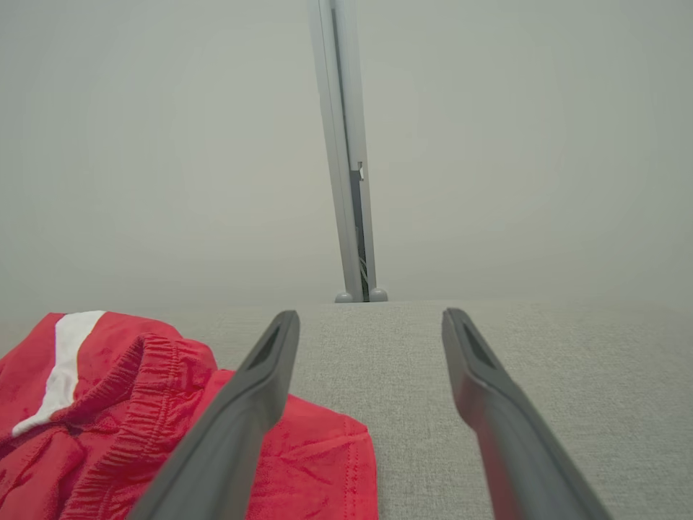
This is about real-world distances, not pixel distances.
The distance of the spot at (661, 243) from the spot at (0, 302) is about 1492 mm.
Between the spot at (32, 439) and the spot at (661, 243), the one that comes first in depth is the spot at (32, 439).
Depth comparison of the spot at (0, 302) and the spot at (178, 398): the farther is the spot at (0, 302).
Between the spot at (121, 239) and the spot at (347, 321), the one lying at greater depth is the spot at (121, 239).
